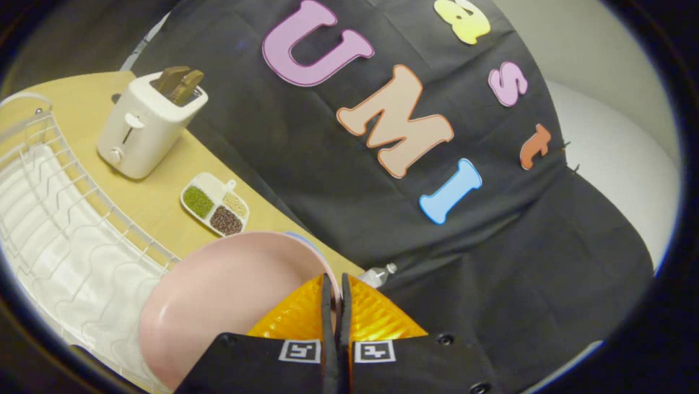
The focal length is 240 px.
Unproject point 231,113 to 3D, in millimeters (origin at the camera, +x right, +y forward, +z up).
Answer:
(-381, 652, 308)

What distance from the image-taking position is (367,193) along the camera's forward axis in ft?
2.807

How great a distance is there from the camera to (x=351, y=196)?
2.795ft

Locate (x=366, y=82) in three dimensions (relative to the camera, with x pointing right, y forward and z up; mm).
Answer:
(58, 670, 417)

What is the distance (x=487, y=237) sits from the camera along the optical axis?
42.01 inches

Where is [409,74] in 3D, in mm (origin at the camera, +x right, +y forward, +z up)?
(204, 668, 462)

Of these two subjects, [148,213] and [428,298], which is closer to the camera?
[148,213]

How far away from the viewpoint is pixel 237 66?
578 mm

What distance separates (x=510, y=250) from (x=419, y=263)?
0.480m

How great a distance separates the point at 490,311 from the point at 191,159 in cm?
127.6

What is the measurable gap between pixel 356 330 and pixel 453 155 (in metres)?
0.889

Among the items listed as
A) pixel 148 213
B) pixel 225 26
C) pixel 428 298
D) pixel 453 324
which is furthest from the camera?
pixel 428 298

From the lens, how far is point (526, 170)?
951 millimetres

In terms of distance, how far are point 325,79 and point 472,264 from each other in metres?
1.141

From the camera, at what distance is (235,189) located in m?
0.602

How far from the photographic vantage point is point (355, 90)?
2.231ft

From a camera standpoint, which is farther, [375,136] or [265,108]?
[375,136]

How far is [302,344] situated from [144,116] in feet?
1.371

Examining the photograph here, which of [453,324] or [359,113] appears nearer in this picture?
[359,113]

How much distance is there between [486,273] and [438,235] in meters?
0.362

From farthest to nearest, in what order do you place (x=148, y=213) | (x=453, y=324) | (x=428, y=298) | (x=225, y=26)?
1. (x=428, y=298)
2. (x=453, y=324)
3. (x=225, y=26)
4. (x=148, y=213)

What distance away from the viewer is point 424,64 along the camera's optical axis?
0.661 metres

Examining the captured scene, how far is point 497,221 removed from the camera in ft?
3.384
